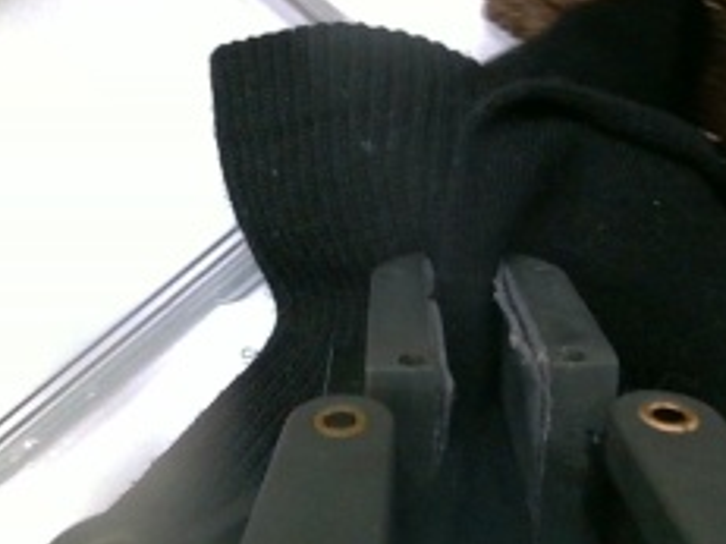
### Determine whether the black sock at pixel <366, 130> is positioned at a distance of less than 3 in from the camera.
No

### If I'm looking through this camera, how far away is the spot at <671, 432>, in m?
0.066 m

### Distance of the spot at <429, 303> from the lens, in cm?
9.0 cm

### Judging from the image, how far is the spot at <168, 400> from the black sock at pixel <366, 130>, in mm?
94 mm

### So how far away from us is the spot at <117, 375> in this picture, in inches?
6.9 in

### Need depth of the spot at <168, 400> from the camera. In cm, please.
17.0 cm

